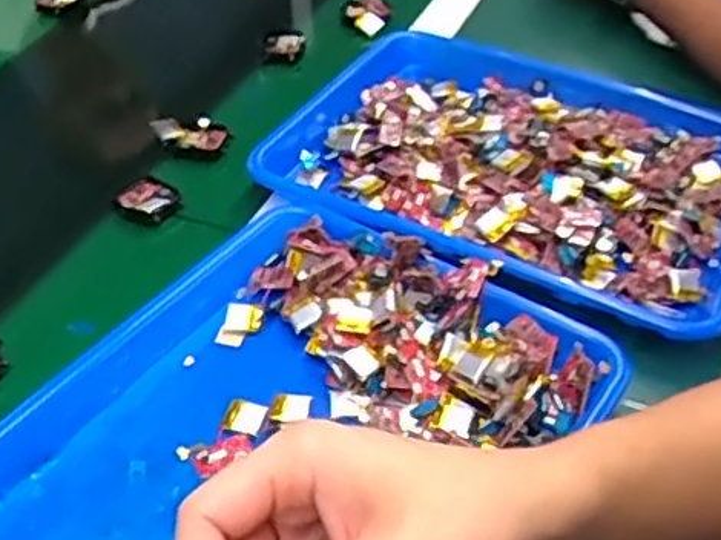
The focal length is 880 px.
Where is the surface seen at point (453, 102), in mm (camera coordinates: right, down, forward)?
(73, -131, 693)

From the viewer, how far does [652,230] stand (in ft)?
1.857

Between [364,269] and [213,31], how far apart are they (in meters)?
0.976

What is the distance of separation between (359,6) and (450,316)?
0.419 meters

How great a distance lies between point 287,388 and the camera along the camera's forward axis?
48.2 centimetres

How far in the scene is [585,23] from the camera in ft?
2.788

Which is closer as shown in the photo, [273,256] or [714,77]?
[273,256]

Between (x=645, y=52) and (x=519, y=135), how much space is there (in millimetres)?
264

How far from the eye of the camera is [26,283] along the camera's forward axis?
1449 mm

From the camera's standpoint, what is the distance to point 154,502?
42.8 cm

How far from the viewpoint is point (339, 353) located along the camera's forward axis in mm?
483

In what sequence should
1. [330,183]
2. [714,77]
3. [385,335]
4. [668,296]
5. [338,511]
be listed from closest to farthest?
[338,511]
[385,335]
[668,296]
[330,183]
[714,77]

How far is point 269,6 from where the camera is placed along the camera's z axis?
1.386m

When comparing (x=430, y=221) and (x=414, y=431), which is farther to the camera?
(x=430, y=221)

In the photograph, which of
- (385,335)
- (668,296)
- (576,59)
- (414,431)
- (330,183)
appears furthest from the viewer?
(576,59)

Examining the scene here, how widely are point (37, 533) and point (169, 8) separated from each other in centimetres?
110.3

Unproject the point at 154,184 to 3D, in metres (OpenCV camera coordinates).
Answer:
(-0.144, -0.059, 0.621)

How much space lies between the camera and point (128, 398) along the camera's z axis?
47.4 centimetres

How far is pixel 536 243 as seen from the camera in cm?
56.2

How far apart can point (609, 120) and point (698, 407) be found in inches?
12.04

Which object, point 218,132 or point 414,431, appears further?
point 218,132

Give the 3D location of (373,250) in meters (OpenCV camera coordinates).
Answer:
(0.008, -0.011, 0.530)

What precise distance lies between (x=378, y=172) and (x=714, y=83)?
0.308 metres
